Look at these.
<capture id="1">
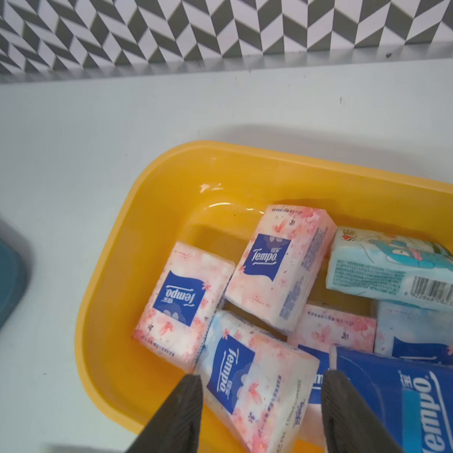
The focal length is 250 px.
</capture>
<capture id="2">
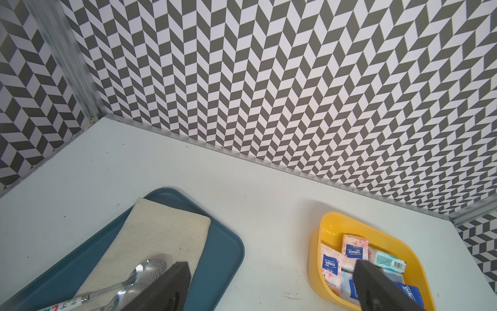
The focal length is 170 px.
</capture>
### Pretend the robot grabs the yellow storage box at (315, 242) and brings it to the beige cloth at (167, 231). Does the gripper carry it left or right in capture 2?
left

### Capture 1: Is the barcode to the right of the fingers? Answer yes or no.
yes

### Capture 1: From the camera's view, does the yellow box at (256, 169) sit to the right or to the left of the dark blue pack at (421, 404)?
left

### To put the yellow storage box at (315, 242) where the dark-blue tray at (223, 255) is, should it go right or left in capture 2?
left

